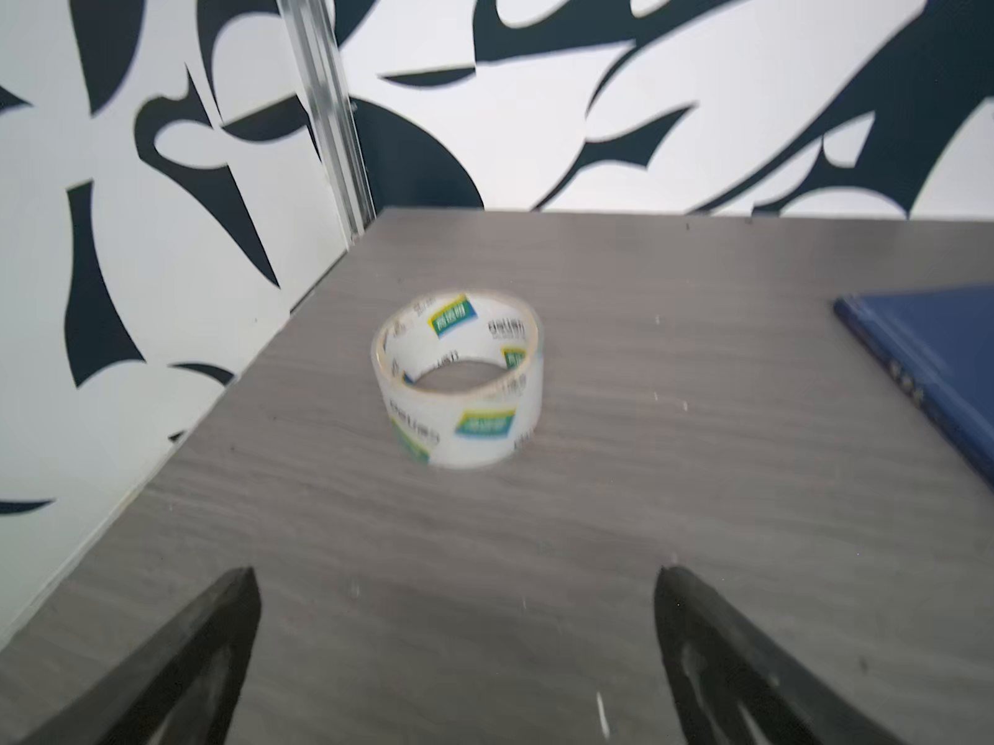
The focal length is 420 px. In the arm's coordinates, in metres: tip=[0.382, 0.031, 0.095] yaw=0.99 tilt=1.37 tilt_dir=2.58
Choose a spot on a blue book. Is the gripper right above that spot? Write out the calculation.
Blue book: at (935, 355)
Where the gripper would land: (472, 711)
Gap right in the image ≈ 0.252 m
Gap up in the image ≈ 0.127 m
Image right, in the arm's axes = (cos(yaw), sin(yaw)) = (cos(0.99), sin(0.99)) = (0.549, 0.836)
Image up, in the arm's axes = (-sin(yaw), cos(yaw)) = (-0.836, 0.549)
Move = gap right · image right + gap up · image up = 0.252 · (0.549, 0.836) + 0.127 · (-0.836, 0.549) = (0.032, 0.280) m
Goal = tip + move = (0.382, 0.031) + (0.032, 0.280) = (0.414, 0.311) m
Length of the move = √(0.032² + 0.280²) = 0.282 m
Lined up (within 0.02 m)? 0.282 ≥ 0.02, so no
